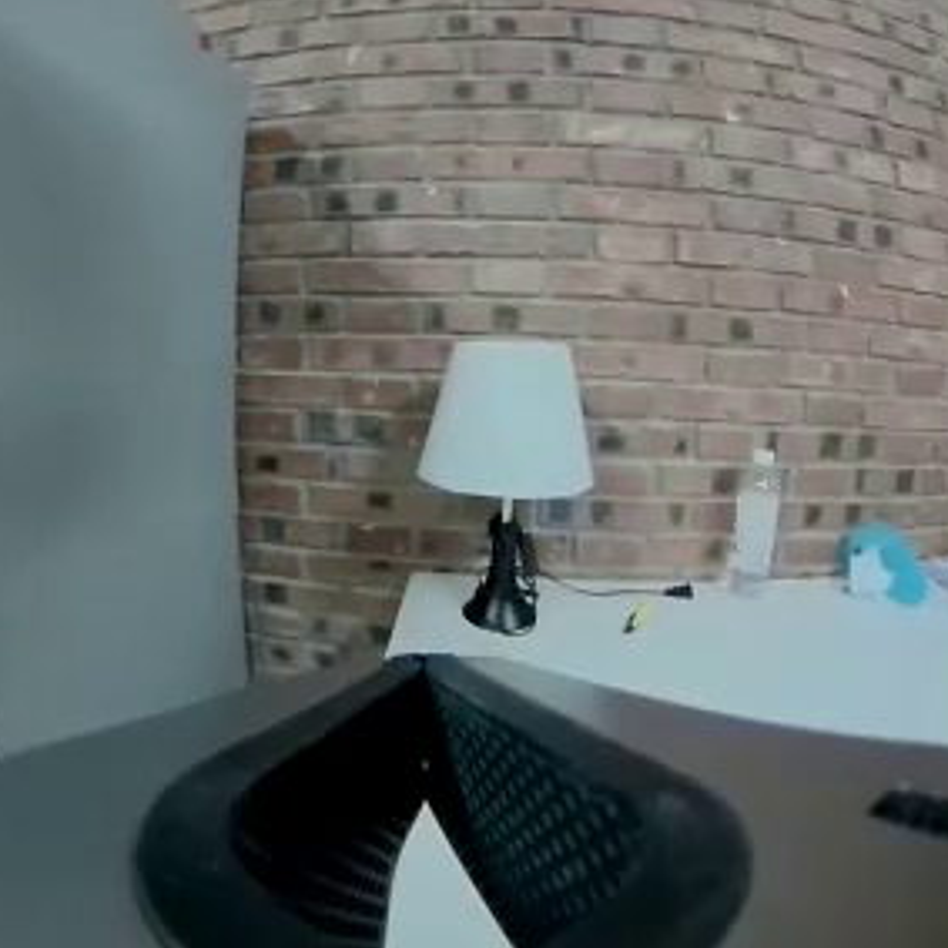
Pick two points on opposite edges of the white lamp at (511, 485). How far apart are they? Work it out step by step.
True span ≈ 18.5 cm
Opposite edges: (430, 485), (591, 485)
Apparent span = 591 - 430 = 161 px
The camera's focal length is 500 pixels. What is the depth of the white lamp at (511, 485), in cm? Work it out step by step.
Depth = focal length * true span / apparent span = 500 * 18.5 / 161 = 57.5 cm
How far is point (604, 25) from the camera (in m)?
0.67
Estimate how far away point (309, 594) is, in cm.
82.1
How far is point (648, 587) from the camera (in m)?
0.72
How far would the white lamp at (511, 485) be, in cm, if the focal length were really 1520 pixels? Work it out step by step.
Depth = focal length * true span / apparent span = 1520 * 18.5 / 161 = 174.7 cm
